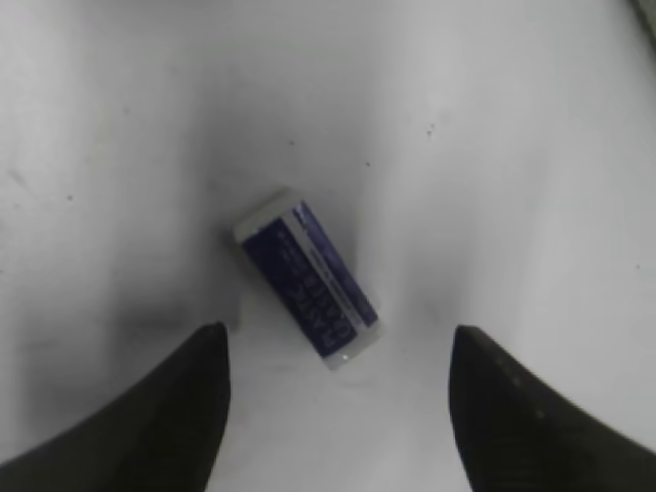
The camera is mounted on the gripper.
Q: how far sideways is the eraser seen at (309, 278) from the tool tip
A: 0.008 meters left
Q: Along the approach axis only, how far from the fingertips to the eraser seen at (309, 278)?
A: 0.020 meters
Q: From what the wrist cam shows, up or down to be dead-on the eraser seen at (309, 278)?
A: up
